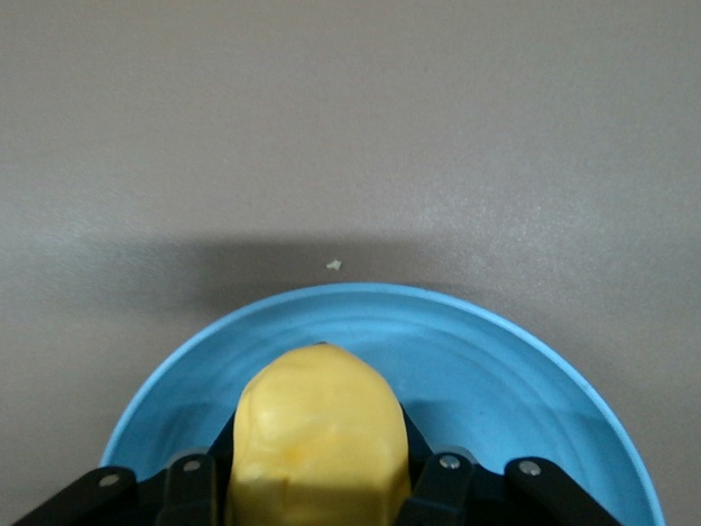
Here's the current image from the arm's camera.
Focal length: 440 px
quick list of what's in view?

blue plate, smooth yellow rounded object, black gripper, small pale crumb, grey surface

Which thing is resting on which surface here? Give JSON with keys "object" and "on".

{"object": "blue plate", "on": "grey surface"}

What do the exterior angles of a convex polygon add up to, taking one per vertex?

They always add up to 360 degrees.

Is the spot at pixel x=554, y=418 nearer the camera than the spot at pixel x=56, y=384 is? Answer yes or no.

Yes

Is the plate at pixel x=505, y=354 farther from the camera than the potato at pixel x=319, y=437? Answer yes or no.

Yes

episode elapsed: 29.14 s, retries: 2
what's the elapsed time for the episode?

29.14 s

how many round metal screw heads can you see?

four

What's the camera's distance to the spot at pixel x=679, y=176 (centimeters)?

I'd say 15.7 cm.

